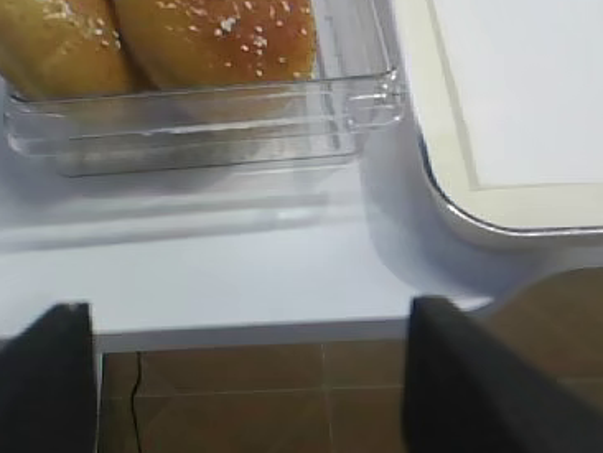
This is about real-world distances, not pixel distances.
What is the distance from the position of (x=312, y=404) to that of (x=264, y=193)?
824mm

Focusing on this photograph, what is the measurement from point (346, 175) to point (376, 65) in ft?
0.146

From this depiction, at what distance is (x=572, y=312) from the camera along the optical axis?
120.0cm

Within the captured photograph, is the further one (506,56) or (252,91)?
(506,56)

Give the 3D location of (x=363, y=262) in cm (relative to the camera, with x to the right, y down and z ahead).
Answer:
(2.3, 1.3, 30.1)

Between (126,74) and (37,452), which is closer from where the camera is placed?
(37,452)

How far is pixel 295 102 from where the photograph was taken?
282 mm

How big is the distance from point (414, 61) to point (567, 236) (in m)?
0.104

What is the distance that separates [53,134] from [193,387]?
2.863 ft

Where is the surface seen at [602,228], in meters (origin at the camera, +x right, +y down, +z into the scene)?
(0.102, 0.000, 0.285)

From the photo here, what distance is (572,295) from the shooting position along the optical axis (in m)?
1.213

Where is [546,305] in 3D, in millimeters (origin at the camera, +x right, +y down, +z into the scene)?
(350, 113, 1200)

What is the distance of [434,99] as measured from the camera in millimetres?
334

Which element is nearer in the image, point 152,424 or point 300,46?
point 300,46

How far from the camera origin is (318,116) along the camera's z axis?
0.957 ft

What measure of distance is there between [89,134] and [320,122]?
8.4cm

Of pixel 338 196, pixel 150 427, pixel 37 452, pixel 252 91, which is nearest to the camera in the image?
pixel 37 452

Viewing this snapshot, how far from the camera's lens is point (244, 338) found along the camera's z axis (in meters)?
0.288

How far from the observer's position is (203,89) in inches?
10.57

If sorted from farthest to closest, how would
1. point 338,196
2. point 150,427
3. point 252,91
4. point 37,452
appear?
1. point 150,427
2. point 338,196
3. point 252,91
4. point 37,452

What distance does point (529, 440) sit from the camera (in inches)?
3.21

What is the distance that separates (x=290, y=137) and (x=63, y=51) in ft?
0.301

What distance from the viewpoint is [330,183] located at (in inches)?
12.61
